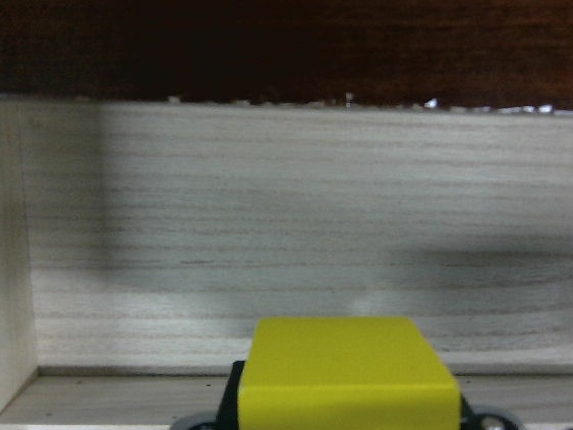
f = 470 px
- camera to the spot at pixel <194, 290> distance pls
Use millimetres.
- It's 222 mm away.
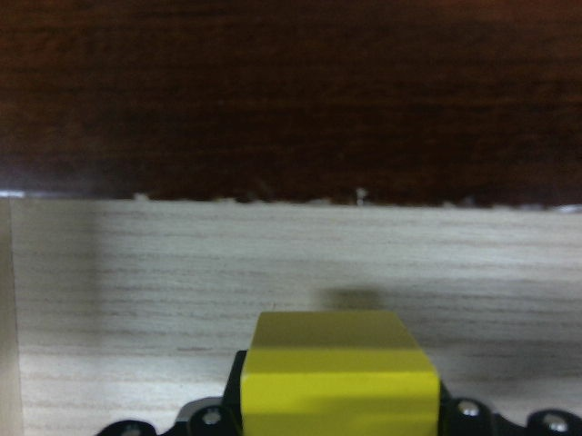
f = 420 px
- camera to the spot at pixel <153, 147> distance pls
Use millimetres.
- It's 87 mm away.
